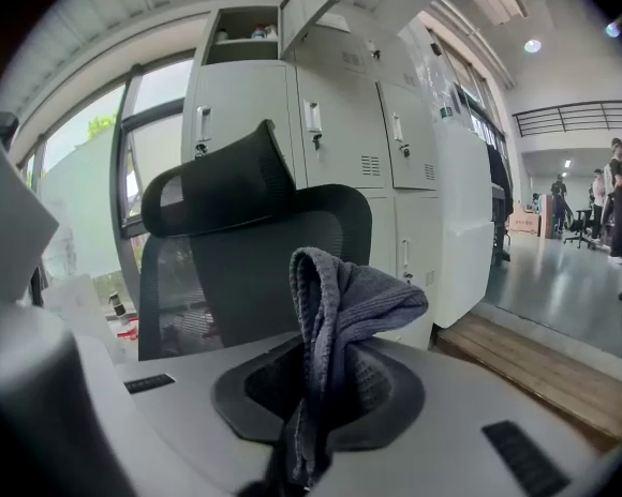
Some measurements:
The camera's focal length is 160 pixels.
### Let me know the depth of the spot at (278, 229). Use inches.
9.5

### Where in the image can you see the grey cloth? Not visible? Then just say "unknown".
(335, 307)

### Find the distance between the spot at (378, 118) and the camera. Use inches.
17.5

